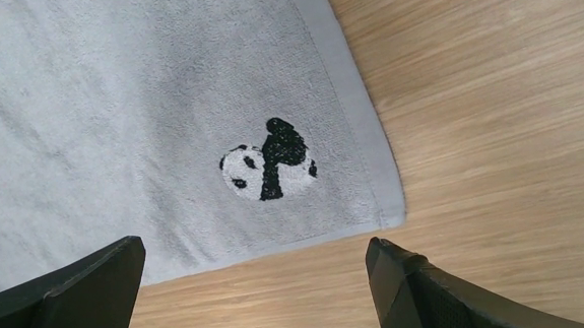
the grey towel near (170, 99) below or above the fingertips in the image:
above
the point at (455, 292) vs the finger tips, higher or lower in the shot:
lower
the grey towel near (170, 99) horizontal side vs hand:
left
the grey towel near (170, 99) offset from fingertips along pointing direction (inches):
5
